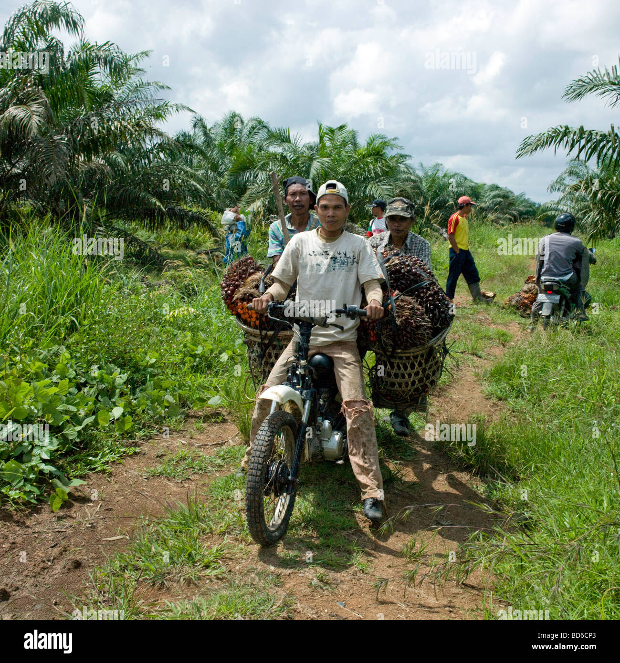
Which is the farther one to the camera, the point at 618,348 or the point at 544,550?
the point at 618,348

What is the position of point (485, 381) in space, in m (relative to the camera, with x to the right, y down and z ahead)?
(1.93, 0.55, 5.89)

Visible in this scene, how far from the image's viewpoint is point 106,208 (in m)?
11.0

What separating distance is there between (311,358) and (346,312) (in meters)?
0.45

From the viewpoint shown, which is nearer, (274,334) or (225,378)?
(274,334)

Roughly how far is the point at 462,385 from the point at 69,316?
4.08 metres

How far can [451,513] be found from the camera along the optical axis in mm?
3609

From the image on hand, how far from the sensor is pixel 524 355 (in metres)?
5.91

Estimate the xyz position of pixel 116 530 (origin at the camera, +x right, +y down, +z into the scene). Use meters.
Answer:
(-1.16, 1.20, 3.22)

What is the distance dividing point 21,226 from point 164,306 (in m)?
3.61

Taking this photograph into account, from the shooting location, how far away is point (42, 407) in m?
3.81

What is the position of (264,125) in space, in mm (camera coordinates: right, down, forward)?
(-1739, -7835, 20328)

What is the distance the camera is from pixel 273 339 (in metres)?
3.62

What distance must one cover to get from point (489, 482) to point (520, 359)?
7.36ft

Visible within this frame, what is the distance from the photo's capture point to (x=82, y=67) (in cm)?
977

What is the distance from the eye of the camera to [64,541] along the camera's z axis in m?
3.10

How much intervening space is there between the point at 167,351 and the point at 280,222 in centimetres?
204

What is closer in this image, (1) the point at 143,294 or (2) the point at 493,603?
(2) the point at 493,603

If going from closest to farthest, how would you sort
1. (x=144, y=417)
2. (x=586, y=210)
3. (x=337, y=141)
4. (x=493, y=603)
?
(x=493, y=603) → (x=144, y=417) → (x=337, y=141) → (x=586, y=210)

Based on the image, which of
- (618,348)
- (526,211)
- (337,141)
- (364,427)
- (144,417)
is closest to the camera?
(364,427)

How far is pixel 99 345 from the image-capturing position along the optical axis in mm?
4871

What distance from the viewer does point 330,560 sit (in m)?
2.93

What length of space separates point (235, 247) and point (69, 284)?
4.31 metres
